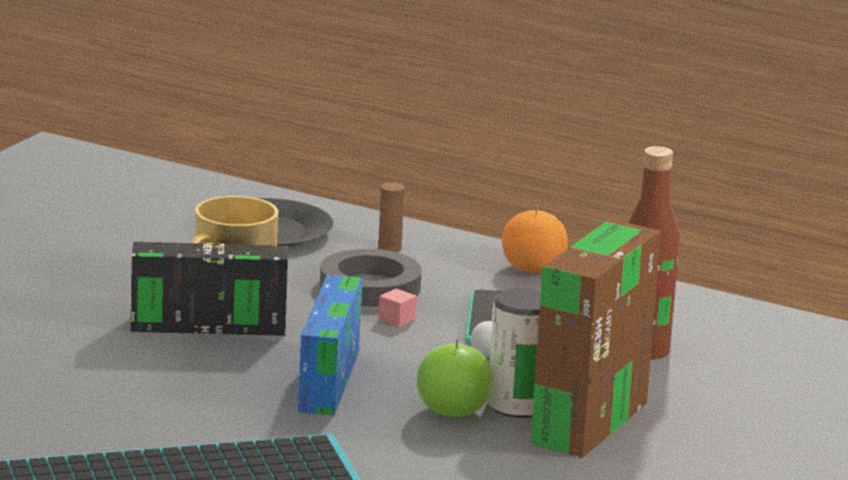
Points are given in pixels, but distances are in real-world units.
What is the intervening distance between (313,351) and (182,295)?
9.66 inches

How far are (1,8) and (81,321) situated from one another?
379.6cm

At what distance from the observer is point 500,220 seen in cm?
598.8

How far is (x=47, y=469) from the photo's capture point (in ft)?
9.880

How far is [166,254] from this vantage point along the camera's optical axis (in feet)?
10.988

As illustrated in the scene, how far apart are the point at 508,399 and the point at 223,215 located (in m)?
0.464

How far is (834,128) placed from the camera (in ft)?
21.620

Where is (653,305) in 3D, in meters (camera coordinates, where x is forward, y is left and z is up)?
(3.218, -0.239, -0.068)

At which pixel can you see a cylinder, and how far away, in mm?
(391,216), 3613 mm

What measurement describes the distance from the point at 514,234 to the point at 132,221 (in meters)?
0.468

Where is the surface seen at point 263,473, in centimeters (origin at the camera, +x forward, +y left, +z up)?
(302.8, 15.7, -22.8)

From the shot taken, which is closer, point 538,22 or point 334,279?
point 334,279

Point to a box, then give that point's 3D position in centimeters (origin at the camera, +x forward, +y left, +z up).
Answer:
[209, 288], at (336.1, 23.3, -5.3)

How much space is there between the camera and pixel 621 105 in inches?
262.36

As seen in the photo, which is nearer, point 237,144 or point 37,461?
point 37,461

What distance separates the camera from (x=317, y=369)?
10.439ft

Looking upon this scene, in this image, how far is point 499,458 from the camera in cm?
312.3

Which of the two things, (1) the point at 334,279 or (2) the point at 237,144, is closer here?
(1) the point at 334,279

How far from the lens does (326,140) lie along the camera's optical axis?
6367 mm
